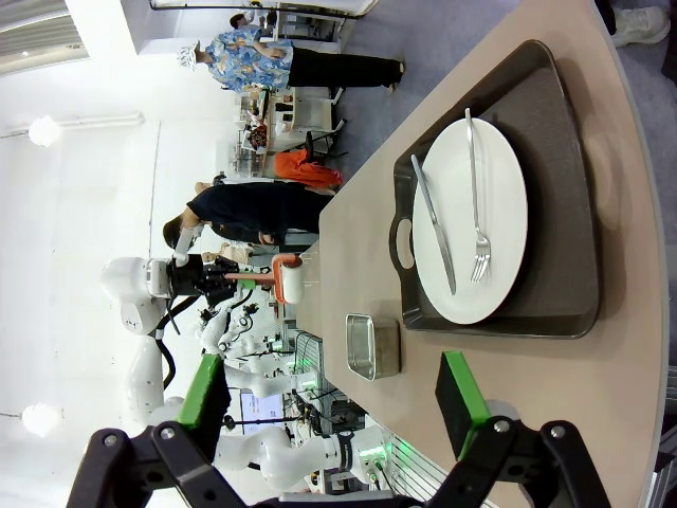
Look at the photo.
| the spot at pixel x=166, y=100 vs the spot at pixel x=65, y=30 nearer | spot at pixel x=65, y=30 |
| point-to-point distance the spot at pixel x=166, y=100–the spot at pixel x=627, y=261 (m) | 4.5 |
| the spot at pixel x=44, y=216 depth (from camera) (m) | 3.5 |
| shallower of the spot at pixel x=627, y=261 and the spot at pixel x=19, y=292 | spot at pixel x=627, y=261 |
| camera range to the spot at pixel x=350, y=42 (m) | 3.6 |
| distance camera to the spot at pixel x=26, y=329 (m) | 3.4 |
